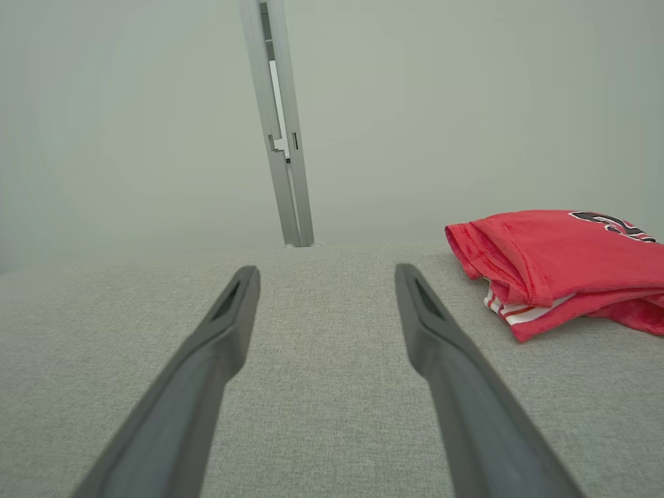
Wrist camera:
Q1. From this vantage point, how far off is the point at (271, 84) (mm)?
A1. ~691 millimeters

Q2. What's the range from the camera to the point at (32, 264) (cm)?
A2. ~94.8 centimeters

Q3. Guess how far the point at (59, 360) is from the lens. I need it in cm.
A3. ~31.7 centimeters

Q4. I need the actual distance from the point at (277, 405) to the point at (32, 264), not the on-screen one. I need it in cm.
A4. ~110.3 centimeters

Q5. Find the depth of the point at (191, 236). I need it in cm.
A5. ~85.9 centimeters

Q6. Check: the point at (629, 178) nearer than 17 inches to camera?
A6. no

